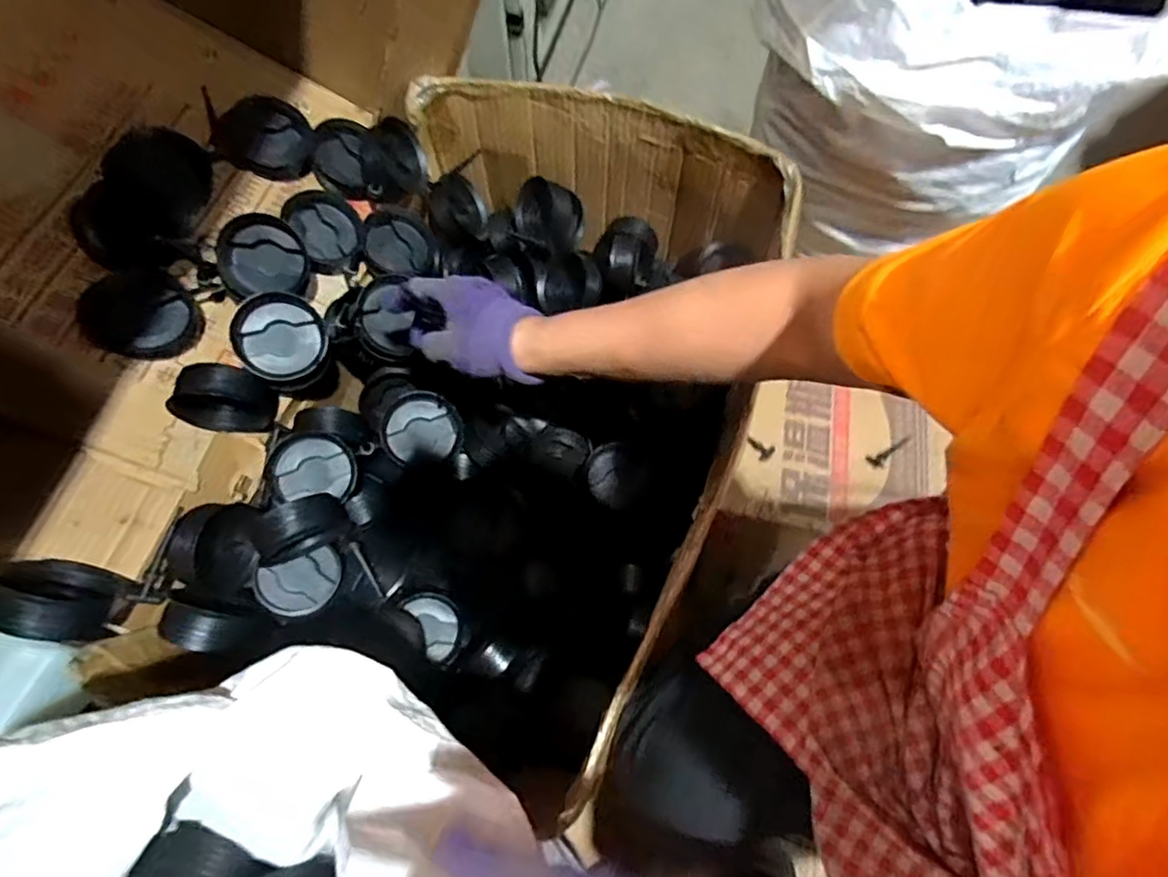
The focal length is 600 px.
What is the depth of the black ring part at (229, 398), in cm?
52.0
